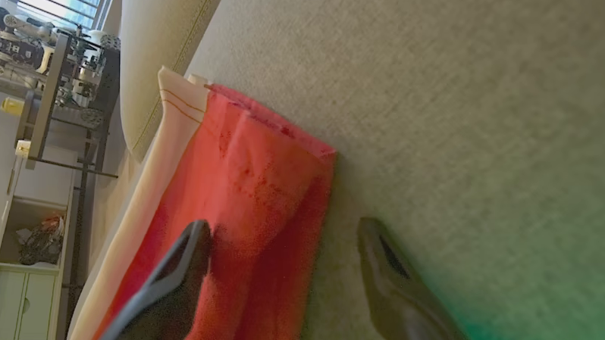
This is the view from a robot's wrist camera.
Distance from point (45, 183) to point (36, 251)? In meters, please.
0.45
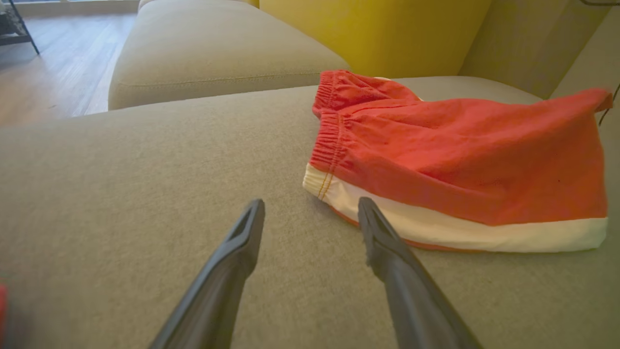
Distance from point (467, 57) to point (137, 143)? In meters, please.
0.85
